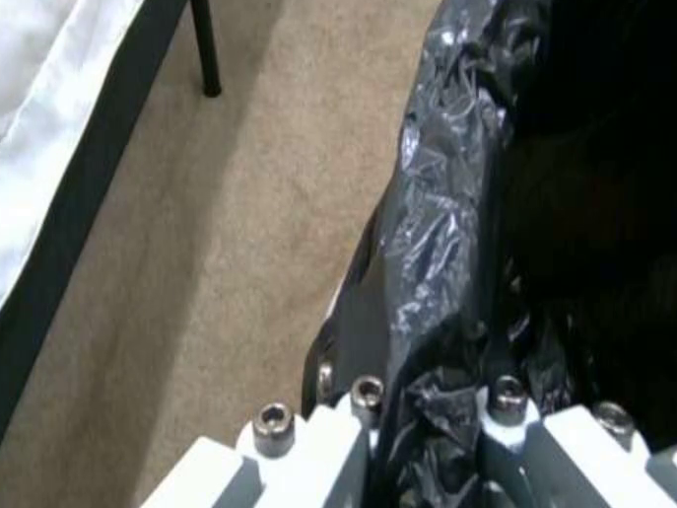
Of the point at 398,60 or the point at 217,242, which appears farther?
the point at 398,60

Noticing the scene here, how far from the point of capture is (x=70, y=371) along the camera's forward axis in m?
0.535

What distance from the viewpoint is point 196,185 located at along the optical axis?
65.2 centimetres

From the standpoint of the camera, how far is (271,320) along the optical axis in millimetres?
579

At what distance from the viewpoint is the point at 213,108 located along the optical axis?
2.338 ft

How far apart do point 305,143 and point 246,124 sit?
8.7cm

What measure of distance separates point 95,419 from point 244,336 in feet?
0.549

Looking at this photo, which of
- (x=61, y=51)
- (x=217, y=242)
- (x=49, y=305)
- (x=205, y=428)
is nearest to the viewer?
(x=61, y=51)

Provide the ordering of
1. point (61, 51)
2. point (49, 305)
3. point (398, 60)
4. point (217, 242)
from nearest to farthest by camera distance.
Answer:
point (61, 51)
point (49, 305)
point (217, 242)
point (398, 60)

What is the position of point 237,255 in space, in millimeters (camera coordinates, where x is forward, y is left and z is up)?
(612, 125, -2)

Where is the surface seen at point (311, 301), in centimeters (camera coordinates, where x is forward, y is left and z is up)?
(59.5, 3.2, -4.3)

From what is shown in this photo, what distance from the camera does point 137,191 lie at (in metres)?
0.640

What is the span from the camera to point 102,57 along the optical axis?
0.893 feet

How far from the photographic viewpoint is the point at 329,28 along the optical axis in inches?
32.01

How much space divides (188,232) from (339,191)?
7.93 inches

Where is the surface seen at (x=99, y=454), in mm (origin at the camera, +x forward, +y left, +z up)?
(502, 246, -155)

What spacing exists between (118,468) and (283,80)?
1.524 feet

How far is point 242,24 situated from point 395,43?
9.87 inches

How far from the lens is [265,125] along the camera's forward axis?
0.708m

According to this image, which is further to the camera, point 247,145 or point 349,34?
point 349,34

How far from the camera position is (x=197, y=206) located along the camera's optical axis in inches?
25.14

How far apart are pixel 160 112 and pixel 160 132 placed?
2.8cm

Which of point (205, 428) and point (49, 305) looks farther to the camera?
point (205, 428)
